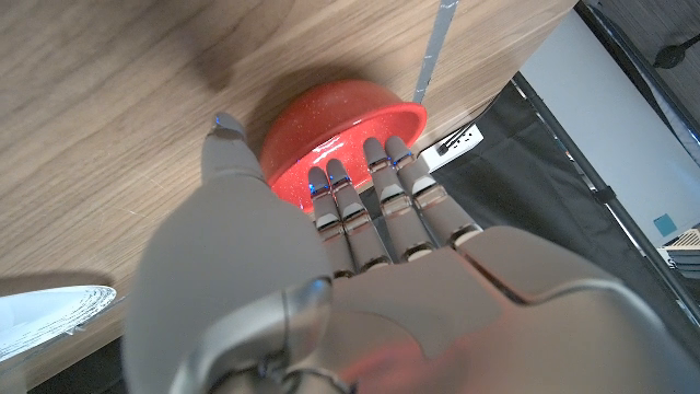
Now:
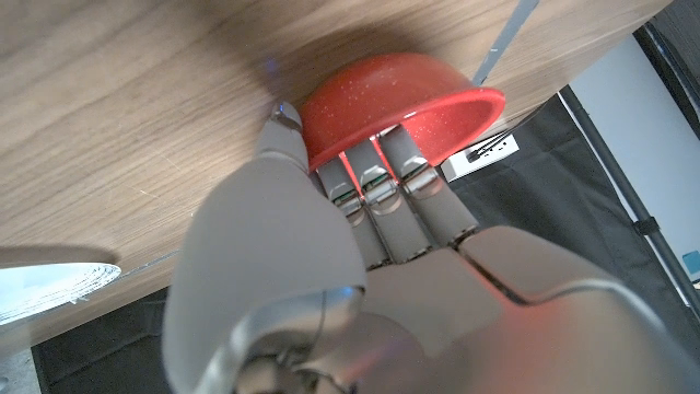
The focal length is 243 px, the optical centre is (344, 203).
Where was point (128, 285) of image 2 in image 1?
[124, 310]
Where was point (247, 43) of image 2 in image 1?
[209, 77]
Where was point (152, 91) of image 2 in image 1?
[134, 123]
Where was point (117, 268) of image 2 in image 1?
[113, 291]
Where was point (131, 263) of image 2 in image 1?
[126, 286]
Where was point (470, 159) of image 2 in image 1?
[441, 152]
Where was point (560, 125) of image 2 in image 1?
[518, 111]
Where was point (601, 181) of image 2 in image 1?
[560, 158]
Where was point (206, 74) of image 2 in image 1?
[178, 105]
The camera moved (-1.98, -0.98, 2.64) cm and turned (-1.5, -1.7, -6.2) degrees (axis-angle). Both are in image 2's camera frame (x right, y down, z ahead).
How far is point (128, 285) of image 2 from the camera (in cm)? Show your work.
Same point in image 1: (124, 310)
Lens distortion: small, but non-square pixels can throw off triangulation
Depth by eye: about 44.4 cm
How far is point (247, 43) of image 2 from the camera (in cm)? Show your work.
Same point in image 1: (209, 77)
Lens distortion: small, but non-square pixels can throw off triangulation
Depth by eye: about 10.4 cm
